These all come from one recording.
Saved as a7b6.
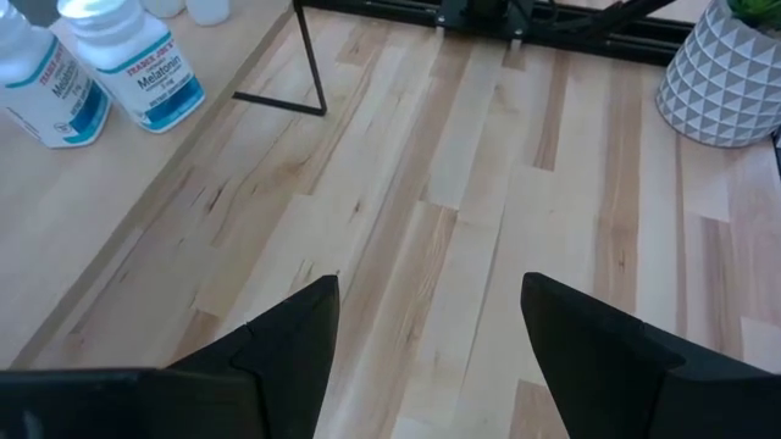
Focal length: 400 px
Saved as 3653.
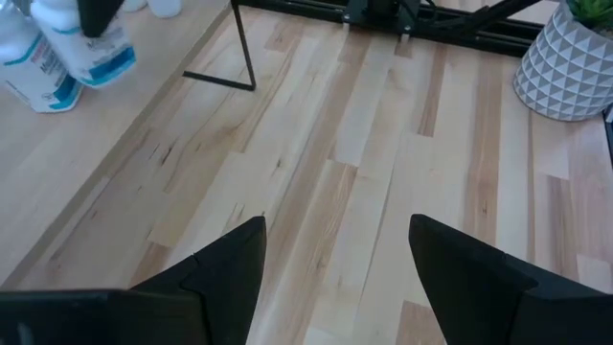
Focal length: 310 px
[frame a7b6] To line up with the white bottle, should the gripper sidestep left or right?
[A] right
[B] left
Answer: B
